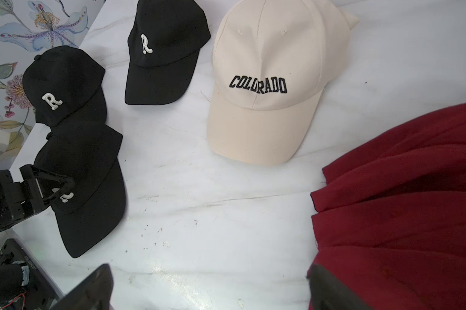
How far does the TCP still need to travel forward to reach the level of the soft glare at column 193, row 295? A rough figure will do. 12 centimeters
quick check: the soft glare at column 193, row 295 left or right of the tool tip Left
